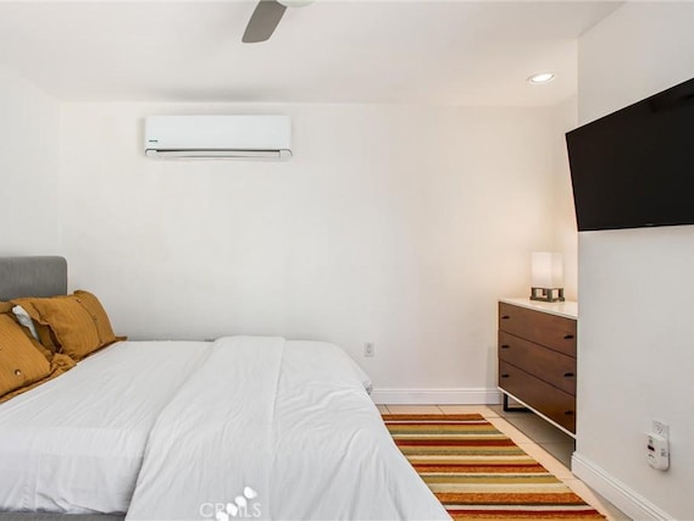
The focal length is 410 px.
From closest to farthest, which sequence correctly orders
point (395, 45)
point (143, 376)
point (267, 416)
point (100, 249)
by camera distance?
1. point (267, 416)
2. point (143, 376)
3. point (395, 45)
4. point (100, 249)

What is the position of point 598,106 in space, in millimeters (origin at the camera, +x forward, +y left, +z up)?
(2182, -1306, 801)

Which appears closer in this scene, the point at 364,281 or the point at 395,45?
the point at 395,45

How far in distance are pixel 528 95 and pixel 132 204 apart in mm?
3238

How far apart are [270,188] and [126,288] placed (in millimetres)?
1420

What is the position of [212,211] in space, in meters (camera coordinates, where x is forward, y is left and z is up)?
(3.26, 1.09, 0.40)

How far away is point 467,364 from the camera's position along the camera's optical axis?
3.41 metres

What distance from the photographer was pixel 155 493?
1284 millimetres

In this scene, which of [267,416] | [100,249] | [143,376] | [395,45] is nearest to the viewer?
[267,416]

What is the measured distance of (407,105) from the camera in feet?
11.0

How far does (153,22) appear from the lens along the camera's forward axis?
2.08 metres

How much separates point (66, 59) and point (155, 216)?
120 centimetres

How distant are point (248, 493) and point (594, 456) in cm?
189

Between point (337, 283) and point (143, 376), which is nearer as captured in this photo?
point (143, 376)

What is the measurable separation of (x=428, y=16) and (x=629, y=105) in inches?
40.8

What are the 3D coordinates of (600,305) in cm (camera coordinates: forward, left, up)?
(216, -130, -23)

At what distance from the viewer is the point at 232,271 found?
10.8ft

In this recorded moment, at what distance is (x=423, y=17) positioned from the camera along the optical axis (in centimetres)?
210

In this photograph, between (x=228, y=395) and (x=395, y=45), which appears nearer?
(x=228, y=395)

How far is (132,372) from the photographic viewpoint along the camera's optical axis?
2.07 meters

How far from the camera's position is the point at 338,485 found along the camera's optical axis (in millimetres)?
1333

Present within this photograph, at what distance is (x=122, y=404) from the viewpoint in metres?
1.65

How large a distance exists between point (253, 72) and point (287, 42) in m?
0.50
